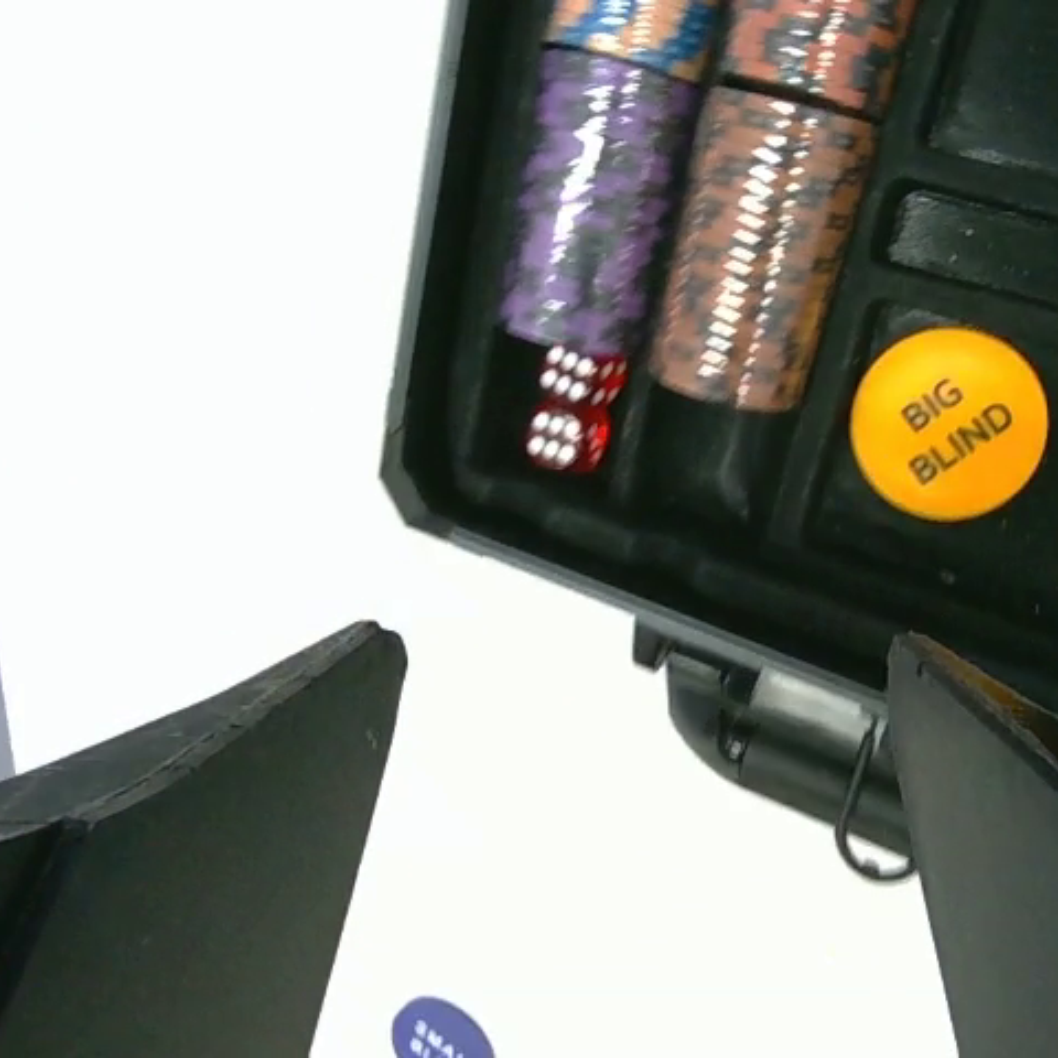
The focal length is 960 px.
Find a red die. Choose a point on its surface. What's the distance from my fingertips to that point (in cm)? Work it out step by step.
Where the fingertips would meet: pixel (638, 650), depth ≈ 14.9 cm
Red die: pixel (569, 430), depth ≈ 26.4 cm
Forward = object depth - fingertip depth = 26.4 - 14.9 = 11.5 cm
Right of the fingertips ≈ -2.3 cm
Down from the fingertips ≈ -4.7 cm
Total distance = sqrt(forward^2 + right^2 + down^2) = sqrt(11.5^2 + (-2.3)^2 + (-4.7)^2) = 12.6 cm
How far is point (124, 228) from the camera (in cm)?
34.1
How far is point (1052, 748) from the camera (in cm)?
9.4
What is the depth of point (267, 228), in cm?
31.8
